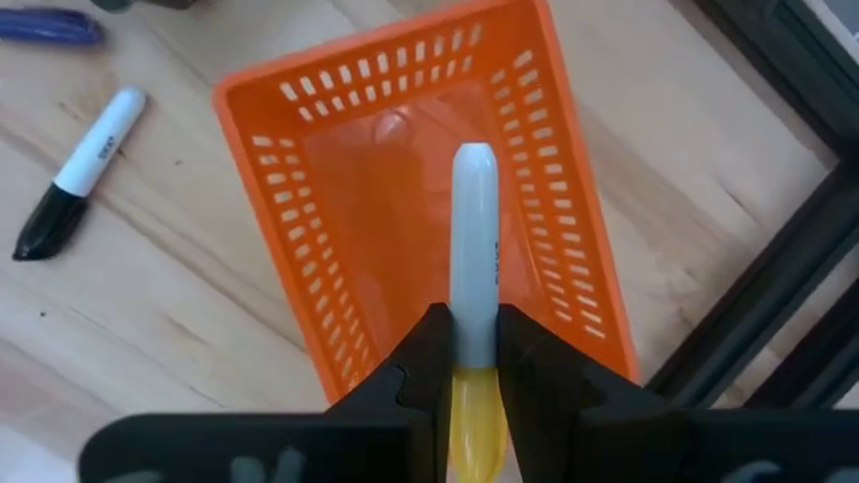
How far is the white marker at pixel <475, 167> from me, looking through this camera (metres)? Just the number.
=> 0.10
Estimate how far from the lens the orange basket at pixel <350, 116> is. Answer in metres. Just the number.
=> 0.19
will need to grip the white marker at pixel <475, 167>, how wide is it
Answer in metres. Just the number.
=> 0.01
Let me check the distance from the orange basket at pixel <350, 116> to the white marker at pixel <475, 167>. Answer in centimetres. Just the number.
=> 11
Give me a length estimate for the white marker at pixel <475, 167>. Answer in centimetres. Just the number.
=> 5
